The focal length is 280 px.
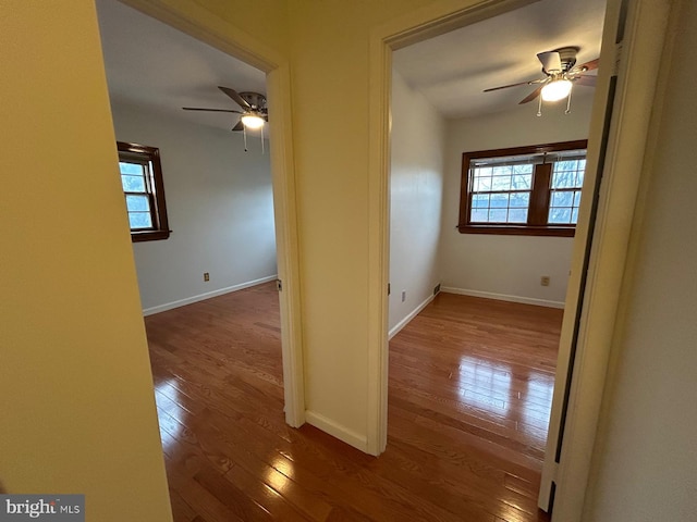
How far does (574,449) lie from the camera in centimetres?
104

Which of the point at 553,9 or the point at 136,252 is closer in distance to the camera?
the point at 553,9

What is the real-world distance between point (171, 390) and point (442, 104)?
13.0ft

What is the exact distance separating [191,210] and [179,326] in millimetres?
1697

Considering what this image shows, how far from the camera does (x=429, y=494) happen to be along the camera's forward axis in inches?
52.5

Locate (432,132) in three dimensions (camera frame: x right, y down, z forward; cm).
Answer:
(105, -161, 349)

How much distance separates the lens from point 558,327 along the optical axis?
10.1 feet

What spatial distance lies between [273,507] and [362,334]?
2.87 feet

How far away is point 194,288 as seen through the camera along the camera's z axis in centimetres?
415

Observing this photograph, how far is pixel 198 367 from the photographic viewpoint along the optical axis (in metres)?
2.44

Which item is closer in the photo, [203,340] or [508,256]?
[203,340]

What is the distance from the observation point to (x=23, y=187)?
458mm

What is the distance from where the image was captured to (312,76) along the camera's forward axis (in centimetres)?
136

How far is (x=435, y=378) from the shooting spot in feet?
7.32

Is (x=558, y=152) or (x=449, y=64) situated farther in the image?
(x=558, y=152)

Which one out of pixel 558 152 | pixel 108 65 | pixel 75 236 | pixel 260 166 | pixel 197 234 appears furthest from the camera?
pixel 260 166

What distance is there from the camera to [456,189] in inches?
162

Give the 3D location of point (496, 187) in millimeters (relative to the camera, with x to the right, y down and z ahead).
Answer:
(2062, -1027, 3912)

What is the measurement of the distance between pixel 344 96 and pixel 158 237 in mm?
3476

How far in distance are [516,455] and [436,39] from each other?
2708 millimetres

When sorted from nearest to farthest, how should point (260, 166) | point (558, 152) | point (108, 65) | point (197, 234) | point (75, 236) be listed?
1. point (75, 236)
2. point (108, 65)
3. point (558, 152)
4. point (197, 234)
5. point (260, 166)

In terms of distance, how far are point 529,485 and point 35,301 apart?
1.97 metres

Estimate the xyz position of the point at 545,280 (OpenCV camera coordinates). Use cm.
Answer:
(261, 25, 371)
